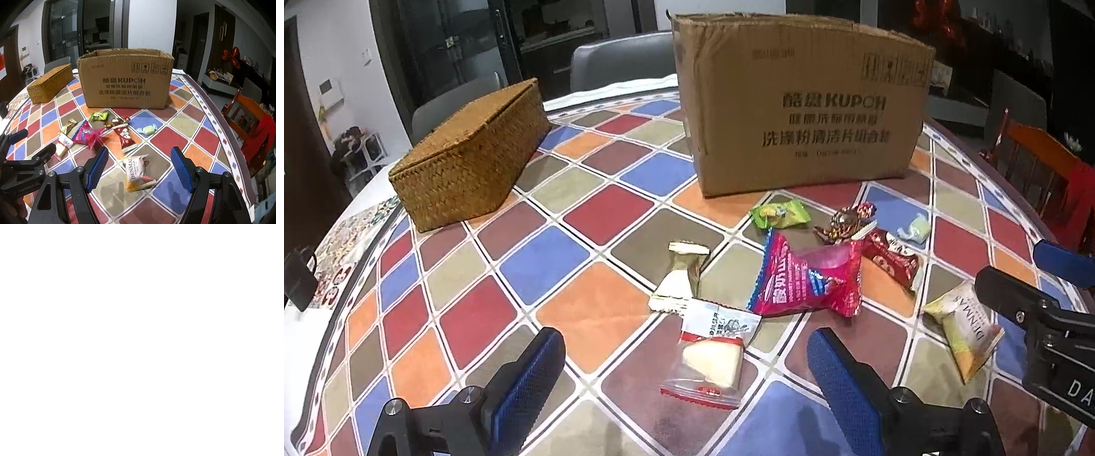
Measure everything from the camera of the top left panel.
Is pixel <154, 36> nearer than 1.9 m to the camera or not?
yes
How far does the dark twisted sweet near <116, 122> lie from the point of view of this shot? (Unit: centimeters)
It's about 23.7 cm away.
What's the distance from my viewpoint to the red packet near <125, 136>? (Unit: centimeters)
20.6 cm.
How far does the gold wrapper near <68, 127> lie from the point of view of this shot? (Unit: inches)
Maybe 8.8 in.
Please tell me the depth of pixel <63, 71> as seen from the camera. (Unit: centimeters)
Its depth is about 38.2 cm.
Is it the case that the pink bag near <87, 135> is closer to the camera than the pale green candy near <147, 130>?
yes
